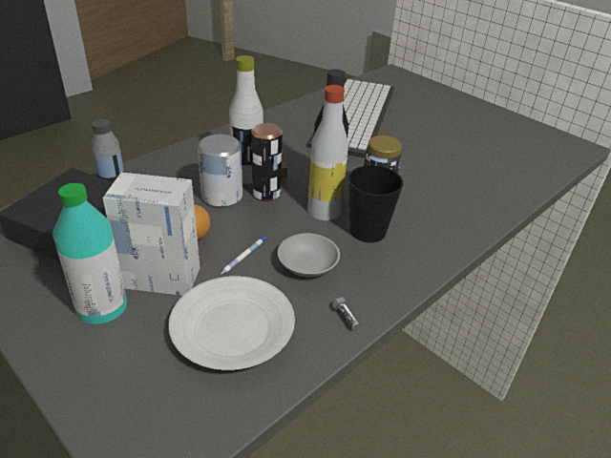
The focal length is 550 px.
Looking through the camera, the bottle located at column 328, row 158 is about 34.7 inches away.
The image puts the surface at column 330, row 156 at a depth of 34.6 inches.
The depth at the can located at column 266, row 161 is 37.0 inches.
Relative to the camera, the box located at column 154, row 232 sits at a depth of 28.7 inches.
Measured from the camera, the surface at column 215, row 280 is 31.3 inches away.
